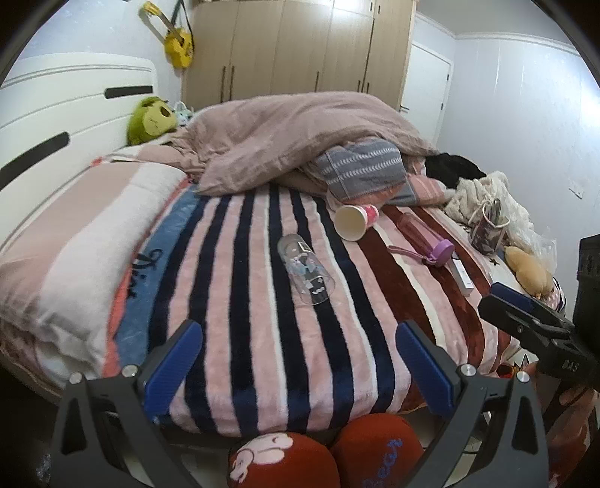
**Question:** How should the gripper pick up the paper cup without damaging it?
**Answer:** Close gently around its sides with light force, since a paper cup can crumple easily.

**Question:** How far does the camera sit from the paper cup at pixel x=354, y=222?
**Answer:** 50.4 cm

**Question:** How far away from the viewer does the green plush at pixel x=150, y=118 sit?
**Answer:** 80.7 cm

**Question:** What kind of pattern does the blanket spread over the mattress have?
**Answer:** It has bold stripes, including pink, white, dark navy and brown ones.

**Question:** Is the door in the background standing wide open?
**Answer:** No, the white door at the back looks closed.

